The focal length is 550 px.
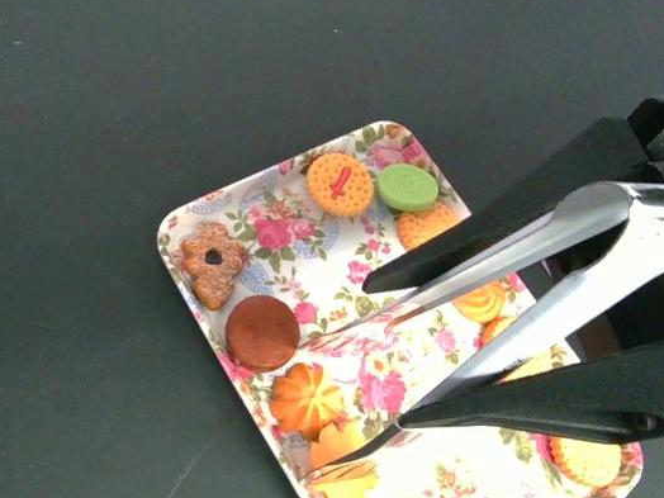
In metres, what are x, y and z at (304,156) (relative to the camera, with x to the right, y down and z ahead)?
(-0.020, -0.064, 0.381)

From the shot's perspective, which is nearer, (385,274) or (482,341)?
(385,274)

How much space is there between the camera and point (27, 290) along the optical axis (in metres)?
0.299

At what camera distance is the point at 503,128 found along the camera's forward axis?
480mm

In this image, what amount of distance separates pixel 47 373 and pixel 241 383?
10.6 centimetres

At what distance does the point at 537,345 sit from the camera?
0.521 ft

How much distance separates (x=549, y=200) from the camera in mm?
170

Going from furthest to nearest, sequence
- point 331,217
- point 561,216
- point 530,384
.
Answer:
point 331,217
point 530,384
point 561,216

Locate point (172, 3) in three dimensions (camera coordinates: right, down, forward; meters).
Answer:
(-0.124, -0.191, 0.415)

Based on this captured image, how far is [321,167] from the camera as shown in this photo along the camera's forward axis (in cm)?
38.0

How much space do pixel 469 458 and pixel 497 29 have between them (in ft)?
1.268

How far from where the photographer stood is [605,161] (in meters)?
0.169

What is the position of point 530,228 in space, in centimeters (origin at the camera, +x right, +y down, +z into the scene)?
(5.2, -0.5, 15.0)

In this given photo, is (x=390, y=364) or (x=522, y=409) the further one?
(x=390, y=364)

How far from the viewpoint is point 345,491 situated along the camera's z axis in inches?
12.26

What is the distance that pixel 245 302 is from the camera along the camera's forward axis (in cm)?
32.2

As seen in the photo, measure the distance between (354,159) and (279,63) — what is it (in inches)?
3.84

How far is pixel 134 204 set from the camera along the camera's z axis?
34.2cm

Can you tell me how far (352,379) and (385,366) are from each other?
0.081 feet

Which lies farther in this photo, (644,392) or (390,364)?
(390,364)

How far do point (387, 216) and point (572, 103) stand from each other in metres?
0.244

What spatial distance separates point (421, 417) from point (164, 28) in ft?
1.144

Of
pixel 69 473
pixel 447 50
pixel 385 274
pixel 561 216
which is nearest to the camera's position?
pixel 561 216
